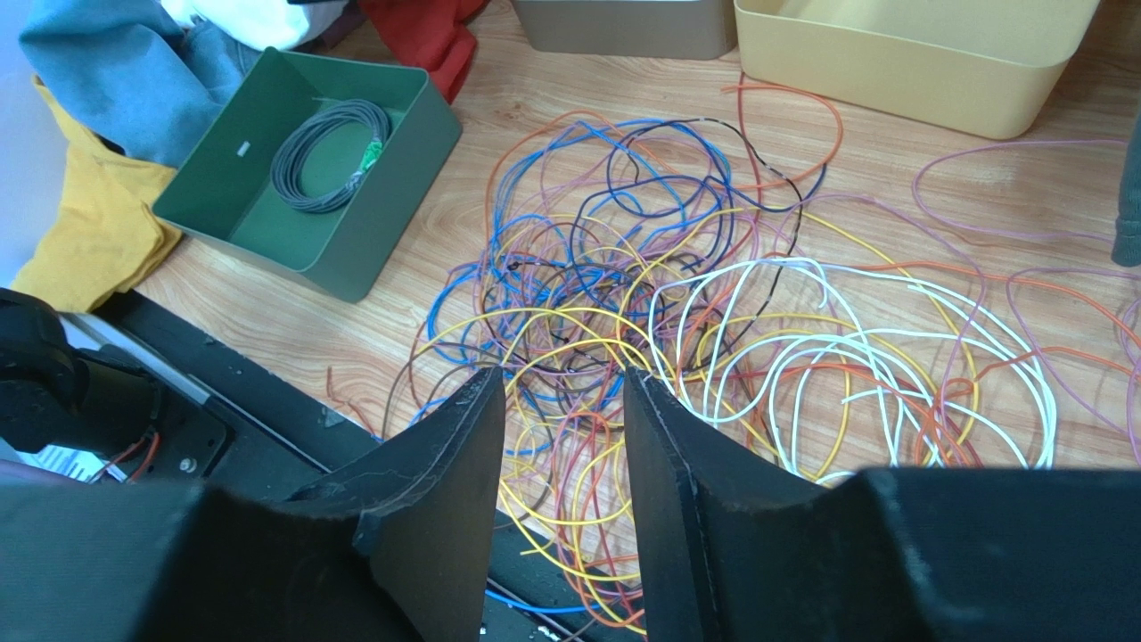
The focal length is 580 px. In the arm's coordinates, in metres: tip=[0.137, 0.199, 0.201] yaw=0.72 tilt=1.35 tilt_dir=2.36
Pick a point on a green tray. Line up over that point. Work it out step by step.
Green tray: at (326, 251)
Going straight down, the gripper lands at: (675, 497)
Gap right in the picture ≈ -0.216 m
Gap up in the picture ≈ 0.165 m
Picture right, in the arm's axes = (cos(yaw), sin(yaw)) = (cos(0.72), sin(0.72)) = (0.752, 0.659)
Picture up, in the arm's axes = (-sin(yaw), cos(yaw)) = (-0.659, 0.752)
Move = gap right × picture right + gap up × picture up = -0.216 × (0.752, 0.659) + 0.165 × (-0.659, 0.752) = (-0.271, -0.018) m
New position = tip + move = (0.137, 0.199) + (-0.271, -0.018) = (-0.134, 0.181) m
Length of the move = √((-0.271)² + (-0.018)²) = 0.272 m
Lined up before the move (within 0.02 m)? 0.272 ≥ 0.02, so no
